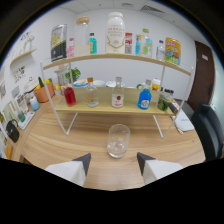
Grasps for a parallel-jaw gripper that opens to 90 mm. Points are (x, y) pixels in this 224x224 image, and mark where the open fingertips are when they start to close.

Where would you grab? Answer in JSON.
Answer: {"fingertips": [[105, 136], [132, 139]]}

